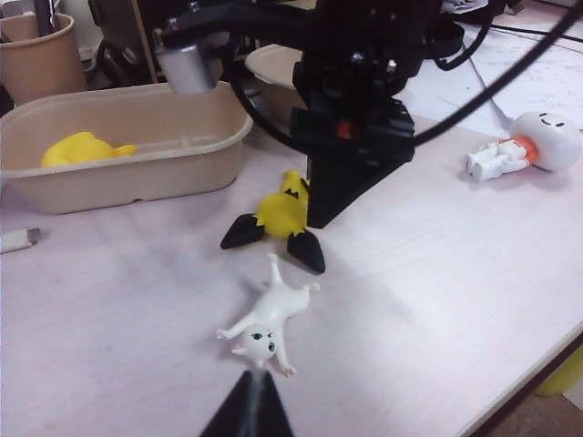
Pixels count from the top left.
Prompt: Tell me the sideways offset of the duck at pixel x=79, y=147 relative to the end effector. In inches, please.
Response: left: 5.7 inches

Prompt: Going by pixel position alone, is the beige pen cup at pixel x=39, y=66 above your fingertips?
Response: yes

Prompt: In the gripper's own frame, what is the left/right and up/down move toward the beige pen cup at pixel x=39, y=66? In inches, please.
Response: left: 7.6 inches / up: 1.1 inches

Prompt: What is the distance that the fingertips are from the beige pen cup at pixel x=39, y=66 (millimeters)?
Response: 335 millimeters

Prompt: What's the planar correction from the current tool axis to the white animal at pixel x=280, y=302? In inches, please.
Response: left: 0.1 inches / down: 3.0 inches

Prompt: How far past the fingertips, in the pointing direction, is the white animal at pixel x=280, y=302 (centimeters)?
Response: 11.7 centimeters

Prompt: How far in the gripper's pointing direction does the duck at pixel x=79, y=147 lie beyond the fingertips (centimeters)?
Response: 20.9 centimeters

